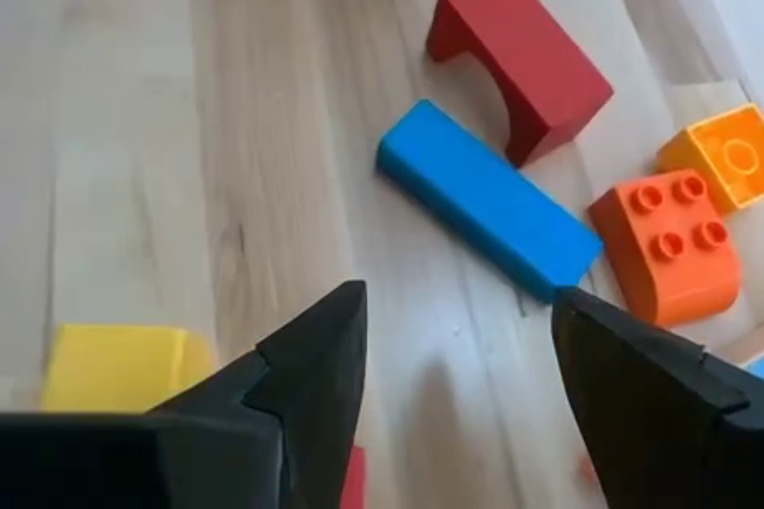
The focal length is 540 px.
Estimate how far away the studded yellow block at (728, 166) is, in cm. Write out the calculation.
Real span: about 3.2 cm
Opposite edges: (705, 120), (748, 206)
Span in the image = sqrt((748 - 705)^2 + (206 - 120)^2) = 96 px
Depth = focal length * real span / span in the image = 540 * 3.2 / 96 = 18.0 cm
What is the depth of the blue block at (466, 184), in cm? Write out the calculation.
Real span: about 7.4 cm
Opposite edges: (395, 125), (580, 278)
Span in the image = sqrt((580 - 395)^2 + (278 - 125)^2) = 240 px
Depth = focal length * real span / span in the image = 540 * 7.4 / 240 = 16.6 cm
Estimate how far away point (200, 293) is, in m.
0.159
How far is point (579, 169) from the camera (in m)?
0.194
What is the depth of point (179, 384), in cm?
12.4
